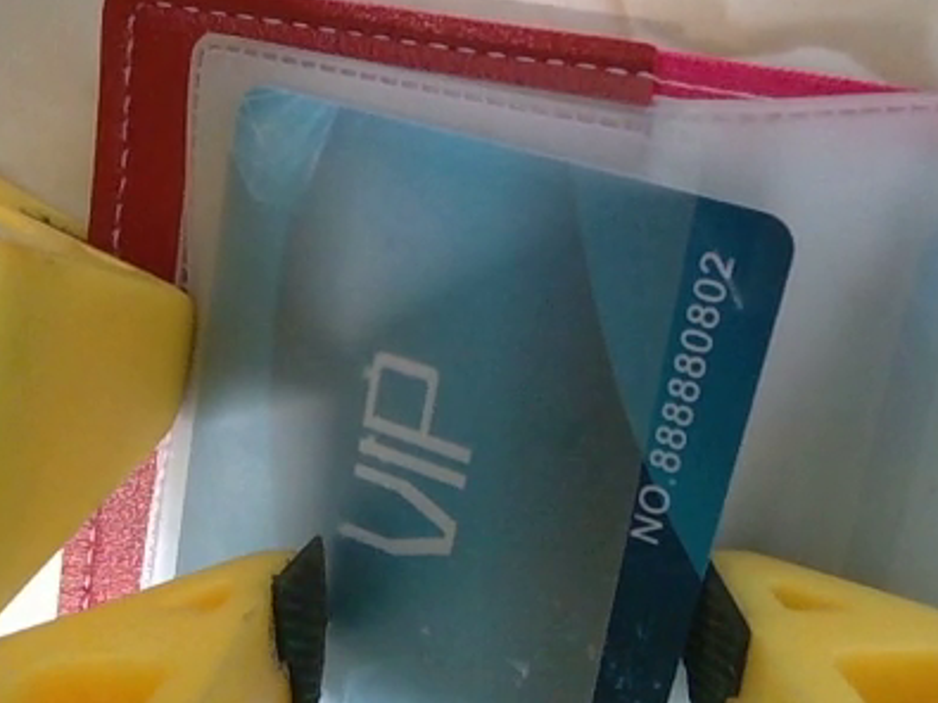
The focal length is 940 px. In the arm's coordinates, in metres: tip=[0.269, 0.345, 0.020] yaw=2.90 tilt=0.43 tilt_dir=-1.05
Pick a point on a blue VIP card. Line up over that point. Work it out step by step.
Blue VIP card: at (483, 352)
Spot straight below the gripper: (502, 595)
Offset right in the image ≈ -0.001 m
Offset up in the image ≈ 0.025 m
Image right, in the arm's axes = (cos(yaw), sin(yaw)) = (cos(2.90), sin(2.90)) = (-0.971, 0.239)
Image up, in the arm's axes = (-sin(yaw), cos(yaw)) = (-0.239, -0.971)
Move = offset right × image right + offset up × image up = -0.001 × (-0.971, 0.239) + 0.025 × (-0.239, -0.971) = (-0.005, -0.025) m
Target = tip + move = (0.269, 0.345) + (-0.005, -0.025) = (0.264, 0.320) m
Length of the move = √((-0.005)² + (-0.025)²) = 0.025 m
Already lined up (within 0.02 m)? 0.025 ≥ 0.02, so no
